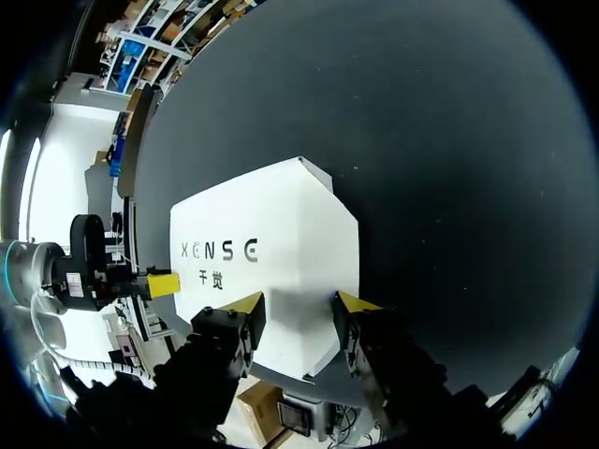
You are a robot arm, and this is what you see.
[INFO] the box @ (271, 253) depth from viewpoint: 4.5 in.
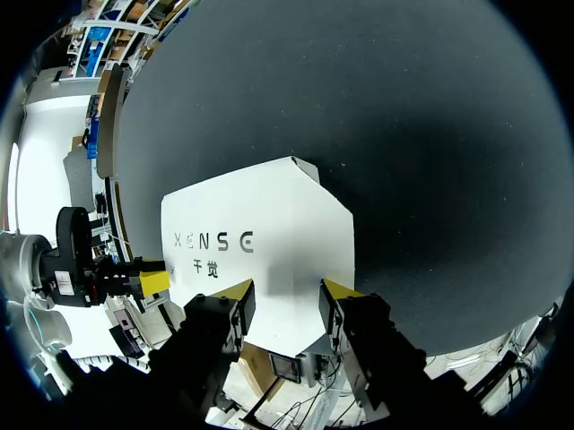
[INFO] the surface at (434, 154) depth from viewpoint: 4.1 in.
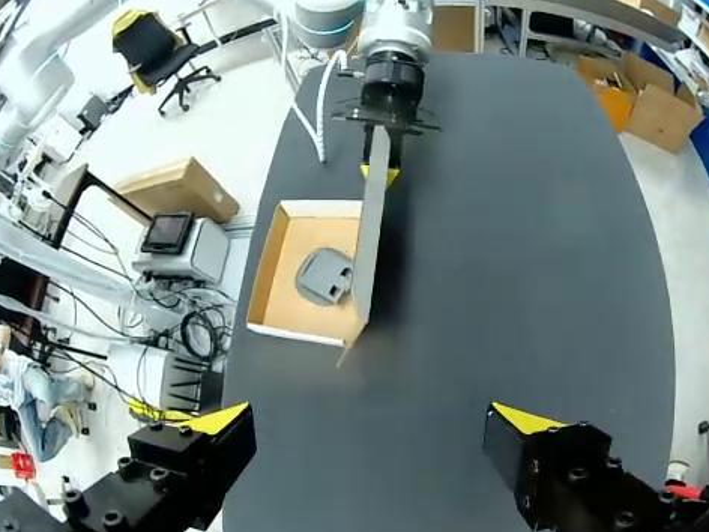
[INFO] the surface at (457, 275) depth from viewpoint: 16.2 in.
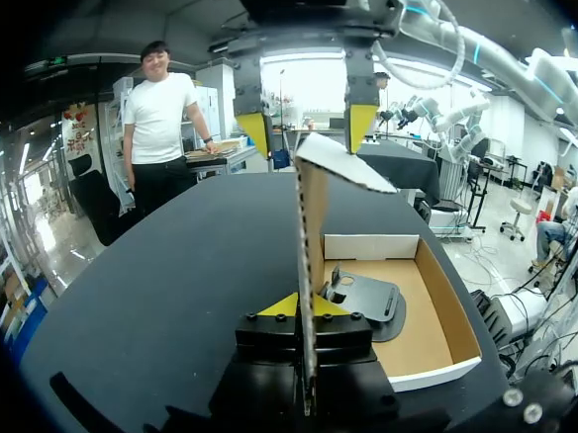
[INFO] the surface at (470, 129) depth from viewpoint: 41.2 in.
